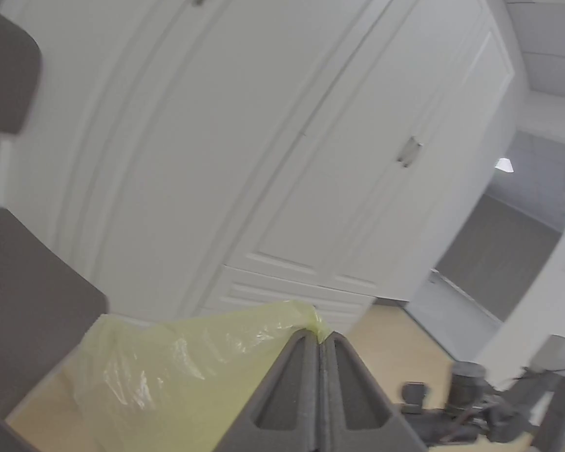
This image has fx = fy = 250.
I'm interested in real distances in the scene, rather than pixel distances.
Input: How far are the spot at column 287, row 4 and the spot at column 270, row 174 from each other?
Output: 0.422 m
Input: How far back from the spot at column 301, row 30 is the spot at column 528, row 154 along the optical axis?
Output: 2.270 m
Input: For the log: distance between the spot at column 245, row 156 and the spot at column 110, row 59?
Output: 0.375 m
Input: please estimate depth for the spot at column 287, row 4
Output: 0.450 m
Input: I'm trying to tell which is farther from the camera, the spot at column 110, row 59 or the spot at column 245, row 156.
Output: the spot at column 245, row 156
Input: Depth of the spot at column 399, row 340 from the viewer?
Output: 1.858 m
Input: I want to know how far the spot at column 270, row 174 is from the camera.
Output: 0.660 m
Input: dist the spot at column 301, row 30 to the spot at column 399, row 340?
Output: 2.173 m
